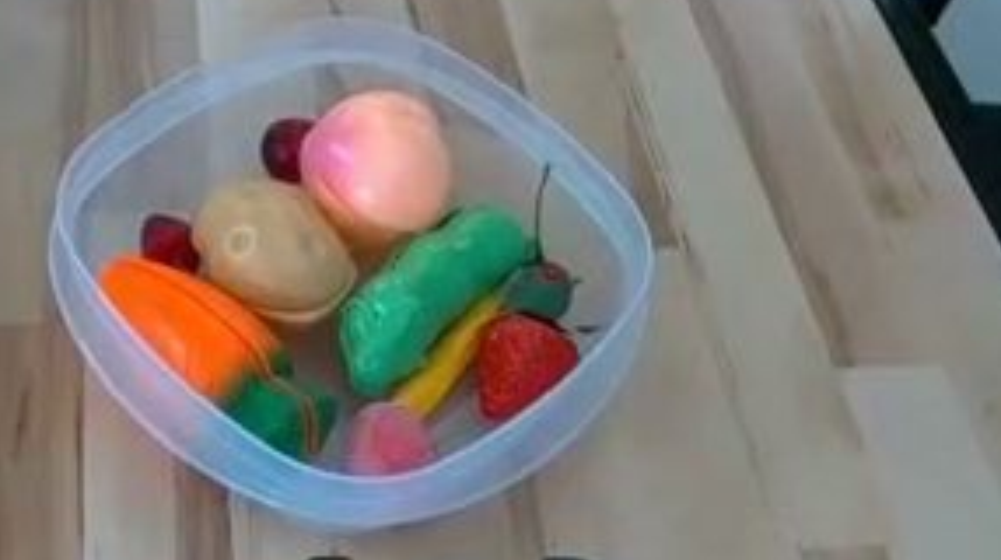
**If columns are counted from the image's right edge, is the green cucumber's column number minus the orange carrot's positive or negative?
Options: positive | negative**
negative

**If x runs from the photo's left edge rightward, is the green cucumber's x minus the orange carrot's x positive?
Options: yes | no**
yes

